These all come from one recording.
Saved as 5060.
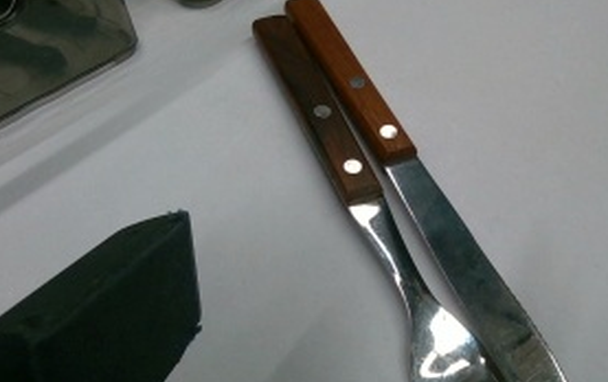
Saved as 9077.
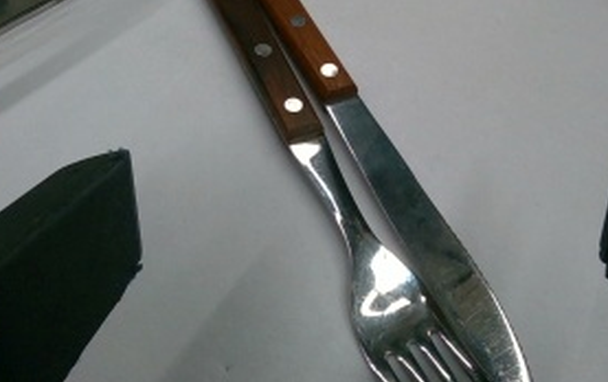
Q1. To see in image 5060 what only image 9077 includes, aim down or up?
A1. down

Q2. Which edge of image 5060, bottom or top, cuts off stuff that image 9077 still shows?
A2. bottom

